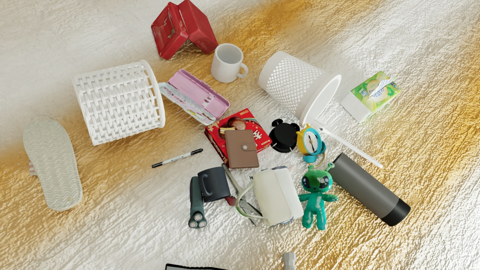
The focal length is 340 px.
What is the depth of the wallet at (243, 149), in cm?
97.6
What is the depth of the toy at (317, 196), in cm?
96.2
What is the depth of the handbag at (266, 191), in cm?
90.5
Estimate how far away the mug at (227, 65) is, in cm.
111.7
